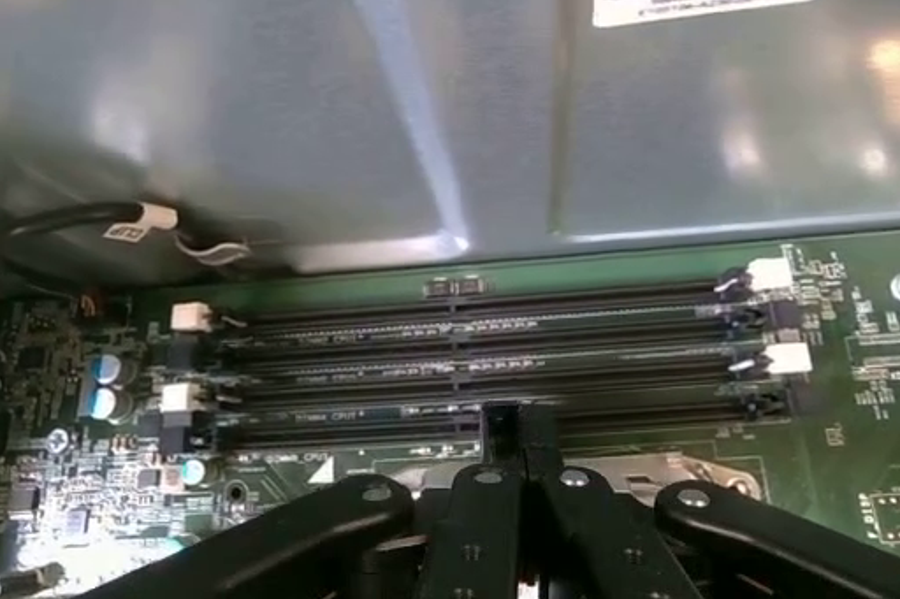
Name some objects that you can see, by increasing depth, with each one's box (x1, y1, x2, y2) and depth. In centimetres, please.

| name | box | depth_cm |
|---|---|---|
| black memory slot | [221, 392, 788, 451] | 17.5 |
| black memory slot | [241, 344, 759, 395] | 17.8 |
| black memory slot | [244, 339, 763, 388] | 18.0 |
| black memory slot | [237, 278, 719, 334] | 18.1 |

